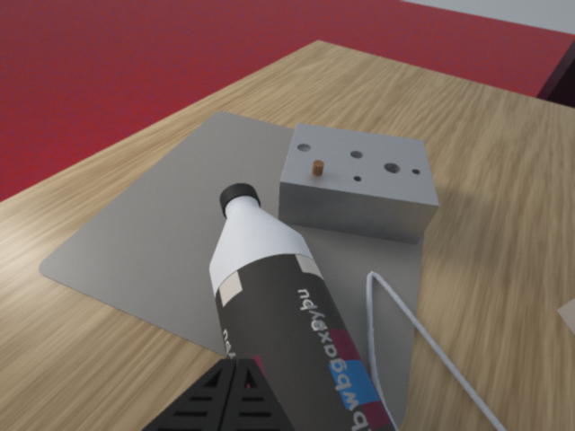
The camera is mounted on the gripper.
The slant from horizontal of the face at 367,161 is 1°.
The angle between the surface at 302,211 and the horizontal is 90°.
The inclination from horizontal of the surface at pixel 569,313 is 90°.
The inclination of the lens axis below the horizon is 47°.
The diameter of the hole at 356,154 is 0.01 m.
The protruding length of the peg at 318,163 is 0.01 m.
